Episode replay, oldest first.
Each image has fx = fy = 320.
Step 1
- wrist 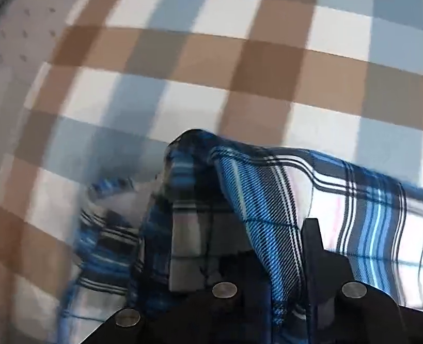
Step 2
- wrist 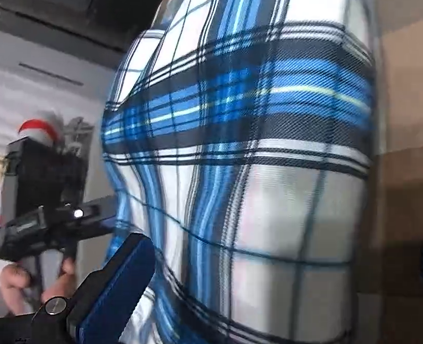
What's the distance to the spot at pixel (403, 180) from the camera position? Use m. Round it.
0.11 meters

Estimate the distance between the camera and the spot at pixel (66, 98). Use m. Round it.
3.17 meters

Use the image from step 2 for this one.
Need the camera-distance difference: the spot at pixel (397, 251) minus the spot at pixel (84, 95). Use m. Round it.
-3.17 meters

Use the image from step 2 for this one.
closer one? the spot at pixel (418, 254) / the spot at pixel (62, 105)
the spot at pixel (418, 254)

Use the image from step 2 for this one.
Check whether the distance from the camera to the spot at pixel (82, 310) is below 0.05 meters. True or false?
false

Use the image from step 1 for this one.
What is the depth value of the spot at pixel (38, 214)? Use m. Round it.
0.32 meters

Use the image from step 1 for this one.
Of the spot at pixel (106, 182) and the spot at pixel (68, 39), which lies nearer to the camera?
the spot at pixel (106, 182)

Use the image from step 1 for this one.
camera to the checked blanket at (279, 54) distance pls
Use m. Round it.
0.30 meters

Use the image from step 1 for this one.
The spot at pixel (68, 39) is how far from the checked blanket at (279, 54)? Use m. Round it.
0.29 meters

